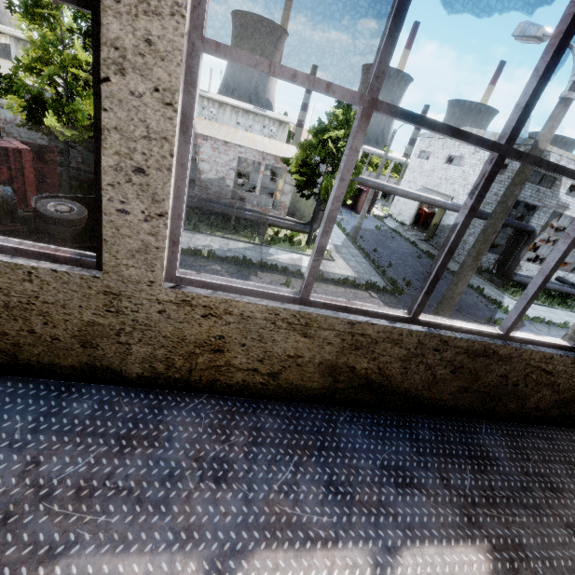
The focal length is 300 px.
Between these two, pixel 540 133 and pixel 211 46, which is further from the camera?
pixel 540 133

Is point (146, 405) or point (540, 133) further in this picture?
point (540, 133)

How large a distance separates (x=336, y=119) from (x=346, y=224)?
598 inches

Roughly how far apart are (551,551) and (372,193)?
2498 cm

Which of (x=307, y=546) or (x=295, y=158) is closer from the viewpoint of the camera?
(x=307, y=546)

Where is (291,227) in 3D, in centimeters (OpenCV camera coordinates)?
(27, -413, 2060)

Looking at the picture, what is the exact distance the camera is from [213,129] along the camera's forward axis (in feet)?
74.0

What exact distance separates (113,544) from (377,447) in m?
1.82

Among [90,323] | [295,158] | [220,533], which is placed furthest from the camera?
[295,158]

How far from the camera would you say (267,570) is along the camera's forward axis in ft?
5.08

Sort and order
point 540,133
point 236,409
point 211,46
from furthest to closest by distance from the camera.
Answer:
point 540,133 → point 236,409 → point 211,46

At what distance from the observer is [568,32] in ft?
5.08

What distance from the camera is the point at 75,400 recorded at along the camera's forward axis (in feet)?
6.81

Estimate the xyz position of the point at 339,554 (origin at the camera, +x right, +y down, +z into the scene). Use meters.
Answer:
(0.30, 1.51, 1.69)

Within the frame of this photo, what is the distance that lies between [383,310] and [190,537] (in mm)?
1852

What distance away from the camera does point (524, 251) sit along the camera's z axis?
77.8ft

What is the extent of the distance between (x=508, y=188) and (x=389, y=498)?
7.46 metres

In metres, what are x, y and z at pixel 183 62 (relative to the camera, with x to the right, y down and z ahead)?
(-0.49, -1.05, 1.40)

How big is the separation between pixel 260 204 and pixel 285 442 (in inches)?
1092

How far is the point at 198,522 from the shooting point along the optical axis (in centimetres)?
165

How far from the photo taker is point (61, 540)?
145 centimetres

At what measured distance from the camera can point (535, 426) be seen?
3.14 metres

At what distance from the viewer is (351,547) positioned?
1.74 metres
